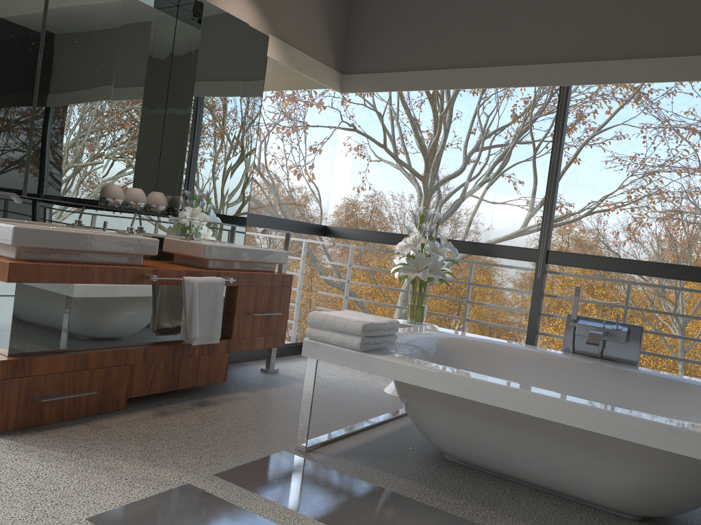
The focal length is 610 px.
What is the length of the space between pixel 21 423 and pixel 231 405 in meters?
1.06

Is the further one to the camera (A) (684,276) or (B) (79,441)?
(A) (684,276)

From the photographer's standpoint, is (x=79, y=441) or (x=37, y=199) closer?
(x=79, y=441)

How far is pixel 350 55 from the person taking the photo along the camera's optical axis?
16.4 feet

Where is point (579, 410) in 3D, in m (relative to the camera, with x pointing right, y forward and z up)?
(0.79, 2.10, -0.53)

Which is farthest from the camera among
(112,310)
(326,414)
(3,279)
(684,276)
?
(684,276)

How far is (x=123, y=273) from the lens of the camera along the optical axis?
2.90 meters

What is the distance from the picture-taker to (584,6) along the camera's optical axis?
4.00 meters

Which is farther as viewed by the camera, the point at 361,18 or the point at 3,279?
the point at 361,18

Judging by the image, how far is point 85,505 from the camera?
1.97 metres

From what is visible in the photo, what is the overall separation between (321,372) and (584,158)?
3.34 meters

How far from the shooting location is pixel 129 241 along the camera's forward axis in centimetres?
298

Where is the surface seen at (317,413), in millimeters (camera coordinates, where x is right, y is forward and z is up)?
(-184, 3364, -870)

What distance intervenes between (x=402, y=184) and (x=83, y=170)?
14.3 ft

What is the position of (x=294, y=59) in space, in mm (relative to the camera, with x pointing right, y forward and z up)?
(-410, 4464, 1448)

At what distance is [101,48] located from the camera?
3.15 metres

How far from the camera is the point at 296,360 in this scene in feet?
15.5

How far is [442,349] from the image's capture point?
344cm

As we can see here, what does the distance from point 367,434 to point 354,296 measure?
591 inches

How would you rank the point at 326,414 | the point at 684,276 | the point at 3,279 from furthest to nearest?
the point at 684,276 → the point at 326,414 → the point at 3,279

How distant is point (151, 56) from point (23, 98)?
1.00 meters

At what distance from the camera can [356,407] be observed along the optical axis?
3.58 metres

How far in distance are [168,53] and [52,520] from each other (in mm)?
2845
